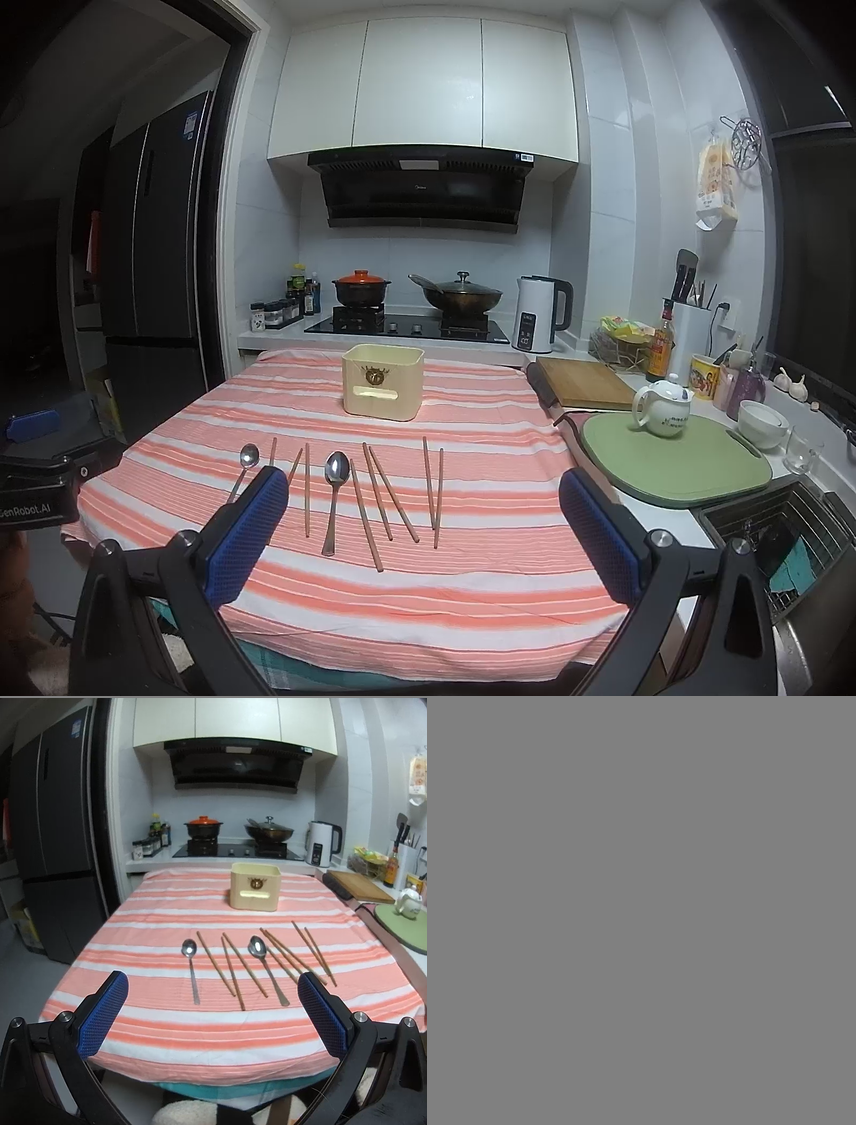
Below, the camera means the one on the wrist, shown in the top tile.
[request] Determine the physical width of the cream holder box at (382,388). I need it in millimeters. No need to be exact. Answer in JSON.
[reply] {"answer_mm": 169}
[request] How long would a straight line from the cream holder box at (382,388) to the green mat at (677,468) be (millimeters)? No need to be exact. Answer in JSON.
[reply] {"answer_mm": 566}
